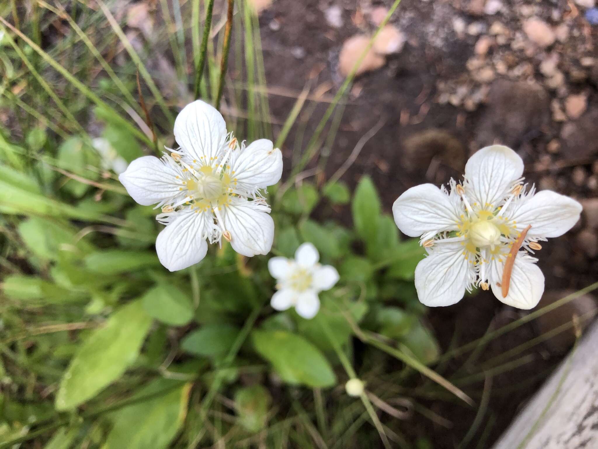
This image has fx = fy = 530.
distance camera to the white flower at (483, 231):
7.3 cm.
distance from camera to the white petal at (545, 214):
7.3 cm.
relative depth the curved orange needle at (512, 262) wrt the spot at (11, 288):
-3.3 cm.
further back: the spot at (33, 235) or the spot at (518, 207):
The spot at (33, 235).
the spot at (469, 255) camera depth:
7.6 cm.
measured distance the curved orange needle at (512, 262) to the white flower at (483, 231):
0.6 cm.
